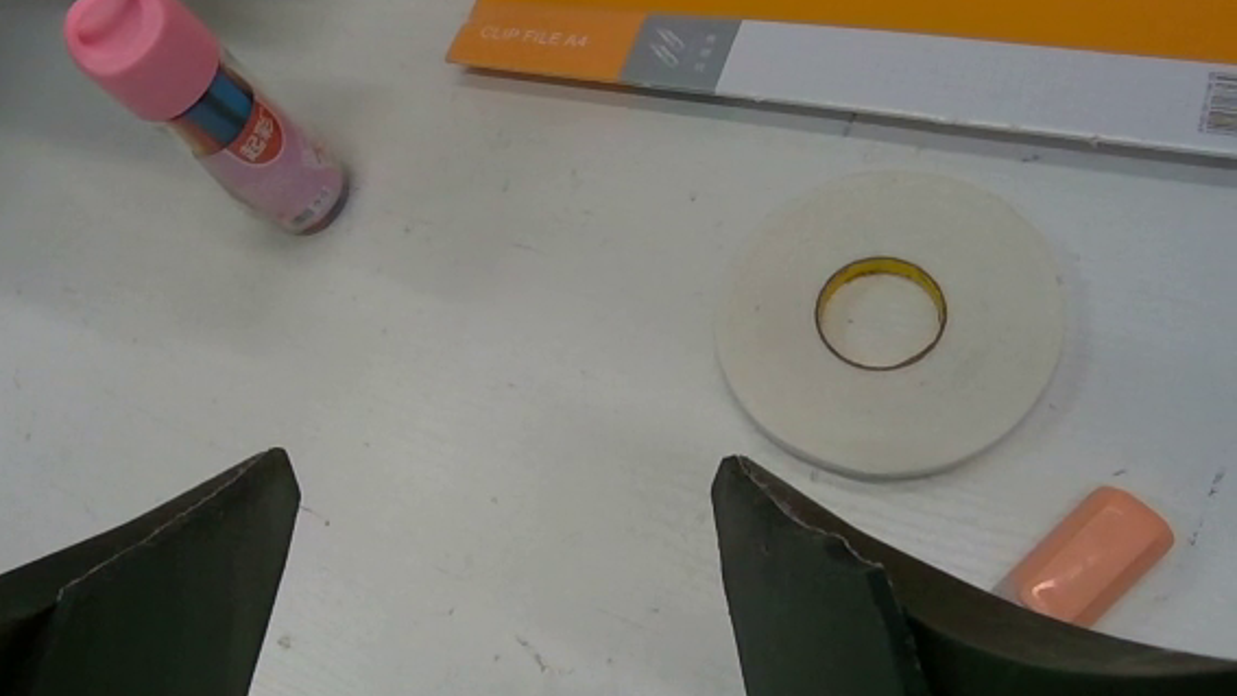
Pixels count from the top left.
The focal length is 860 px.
Numbering them 1 and 2 from the left in this photo, which gets number 1, the white tape roll or the small pink-capped bottle at pixel column 134, row 36?
The small pink-capped bottle

In pixel coordinates where y counts downward from the top row, which of the white tape roll or the small pink-capped bottle at pixel column 134, row 36 has the larger y value?
The white tape roll

Sorting the small pink-capped bottle at pixel column 134, row 36 and the white tape roll by pixel x in ascending order, which comes first, the small pink-capped bottle at pixel column 134, row 36 or the white tape roll?
The small pink-capped bottle

